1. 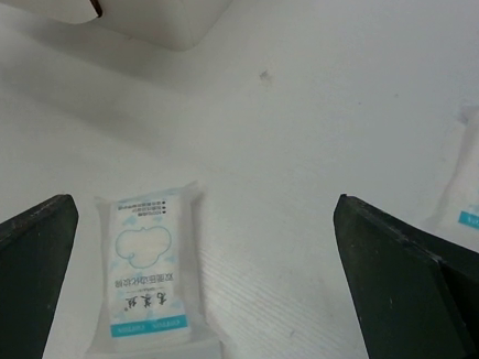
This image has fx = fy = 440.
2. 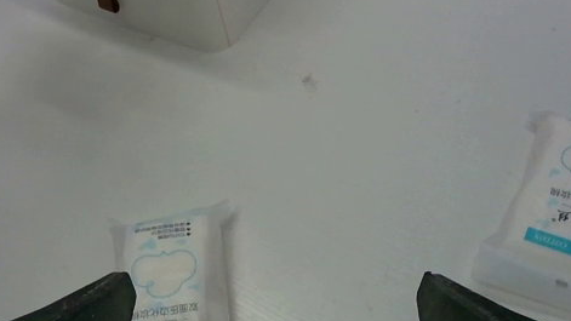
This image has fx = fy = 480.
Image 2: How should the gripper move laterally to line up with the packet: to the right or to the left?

Right

